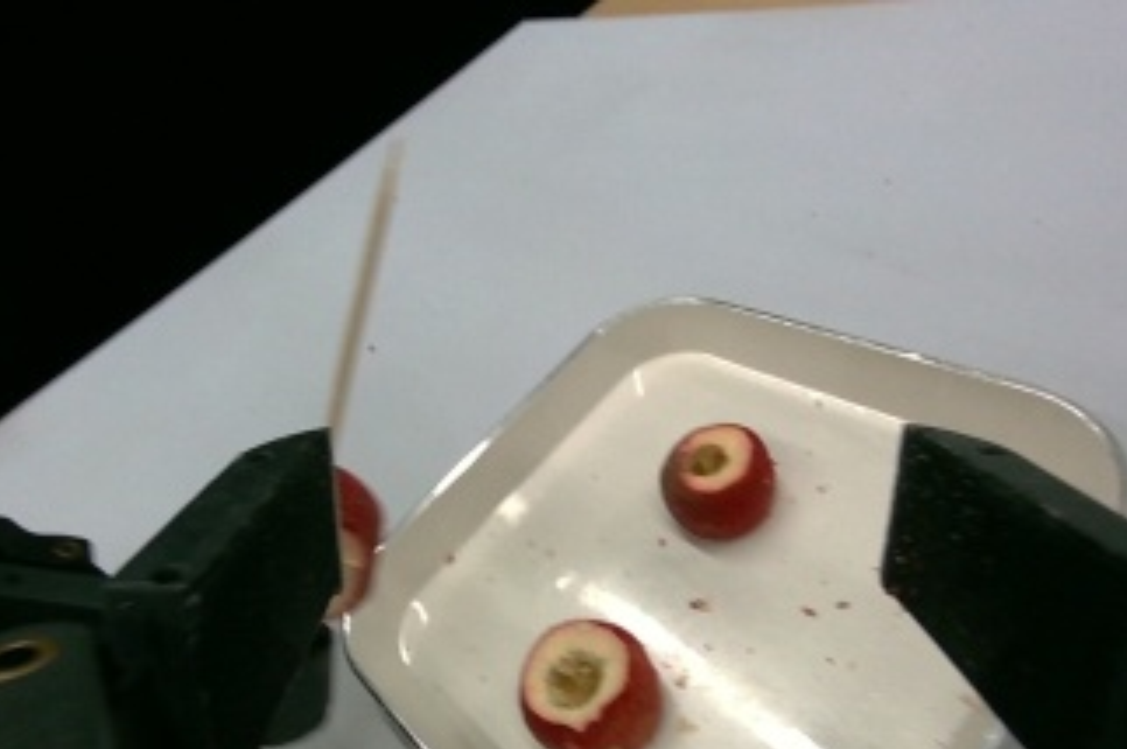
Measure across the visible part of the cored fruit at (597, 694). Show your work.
Real size ≈ 3.0 cm
Edges: (519, 694), (659, 694)
Size in the image = 659 - 519 = 140 px
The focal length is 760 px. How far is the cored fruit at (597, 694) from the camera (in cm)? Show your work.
Depth = focal length · real size / size in the image = 760 · 3.0 / 140 = 16.3 cm
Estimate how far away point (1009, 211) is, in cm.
23.9
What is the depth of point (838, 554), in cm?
18.0
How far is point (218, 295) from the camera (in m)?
0.454
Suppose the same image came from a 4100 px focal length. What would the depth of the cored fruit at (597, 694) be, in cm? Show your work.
Depth = focal length · real size / size in the image = 4100 · 3.0 / 140 = 87.9 cm
